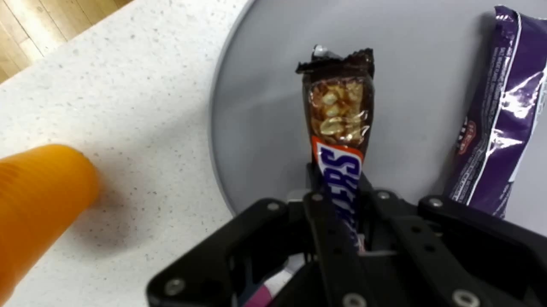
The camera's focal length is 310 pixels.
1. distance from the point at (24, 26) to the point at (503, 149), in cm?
about 142.6 centimetres
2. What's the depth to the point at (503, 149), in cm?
about 17.0 centimetres
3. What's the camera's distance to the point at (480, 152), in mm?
about 177 millimetres
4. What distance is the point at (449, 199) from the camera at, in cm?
about 12.2 centimetres
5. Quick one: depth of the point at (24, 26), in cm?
about 108.8 centimetres
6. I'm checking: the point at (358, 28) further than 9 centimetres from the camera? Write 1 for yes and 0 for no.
1
